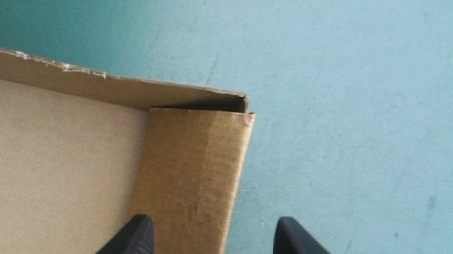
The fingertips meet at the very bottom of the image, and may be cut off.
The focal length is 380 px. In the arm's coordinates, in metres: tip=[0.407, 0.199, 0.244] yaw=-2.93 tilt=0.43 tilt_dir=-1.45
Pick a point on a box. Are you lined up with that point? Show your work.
Box: at (195, 175)
Spot straight below the gripper: (206, 216)
Gap right in the image ≈ -0.006 m
Gap up in the image ≈ 0.020 m
Image right, in the arm's axes = (cos(yaw), sin(yaw)) = (cos(-2.93), sin(-2.93)) = (-0.978, -0.210)
Image up, in the arm's axes = (-sin(yaw), cos(yaw)) = (0.210, -0.978)
Move = gap right × image right + gap up × image up = -0.006 × (-0.978, -0.210) + 0.020 × (0.210, -0.978) = (0.010, -0.018) m
New position = tip + move = (0.407, 0.199) + (0.010, -0.018) = (0.417, 0.181) m
Length of the move = √(0.010² + (-0.018)²) = 0.021 m
Lined up (within 0.02 m)? 0.021 ≥ 0.02, so no
